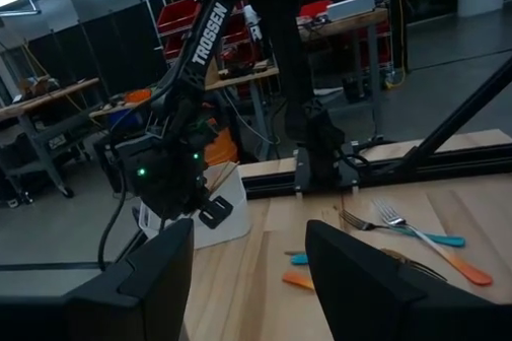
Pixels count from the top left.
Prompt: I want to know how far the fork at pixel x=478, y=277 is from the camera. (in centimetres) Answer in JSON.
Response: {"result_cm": 39.1}

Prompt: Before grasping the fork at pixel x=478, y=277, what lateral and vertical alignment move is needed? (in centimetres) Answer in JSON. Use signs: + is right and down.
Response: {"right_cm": 29.2, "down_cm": 18.8}

